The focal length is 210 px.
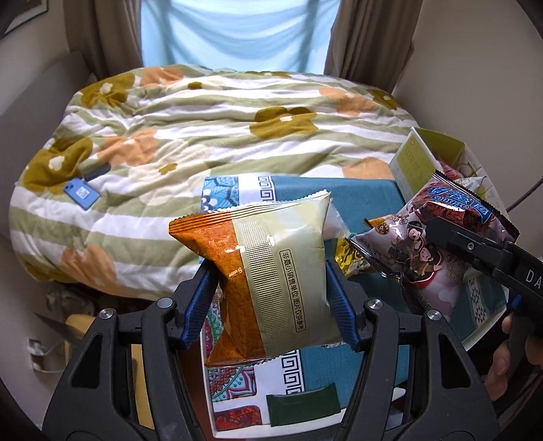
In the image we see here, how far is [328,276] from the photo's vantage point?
10.1 cm

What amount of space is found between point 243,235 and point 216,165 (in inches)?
22.05

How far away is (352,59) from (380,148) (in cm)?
75.1

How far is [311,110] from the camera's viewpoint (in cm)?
79.2

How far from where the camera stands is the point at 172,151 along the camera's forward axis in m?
0.624

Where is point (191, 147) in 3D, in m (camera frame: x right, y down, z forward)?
(-0.262, -0.235, 0.634)

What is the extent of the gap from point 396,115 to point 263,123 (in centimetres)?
75.1

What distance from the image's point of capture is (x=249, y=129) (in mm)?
705

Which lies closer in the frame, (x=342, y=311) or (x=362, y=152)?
(x=342, y=311)

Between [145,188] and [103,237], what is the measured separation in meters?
0.197

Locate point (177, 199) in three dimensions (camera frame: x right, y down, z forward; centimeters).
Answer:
(-26.4, -5.8, 55.9)

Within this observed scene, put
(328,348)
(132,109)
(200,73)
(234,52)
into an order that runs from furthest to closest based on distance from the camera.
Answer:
(234,52) > (200,73) > (132,109) > (328,348)

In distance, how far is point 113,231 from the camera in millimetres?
481

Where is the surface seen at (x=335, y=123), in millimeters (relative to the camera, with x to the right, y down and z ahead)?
(260, -391, 774)

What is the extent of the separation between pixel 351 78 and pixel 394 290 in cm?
136.8

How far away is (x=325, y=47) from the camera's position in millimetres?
1033

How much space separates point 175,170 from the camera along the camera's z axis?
583 mm

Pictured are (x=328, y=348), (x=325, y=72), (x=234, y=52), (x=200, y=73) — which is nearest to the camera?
(x=328, y=348)

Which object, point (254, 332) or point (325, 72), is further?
point (325, 72)

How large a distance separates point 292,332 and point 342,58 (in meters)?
1.420

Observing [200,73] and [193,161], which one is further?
[200,73]

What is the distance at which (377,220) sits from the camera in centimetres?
32.3

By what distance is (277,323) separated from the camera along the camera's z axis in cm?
9.4
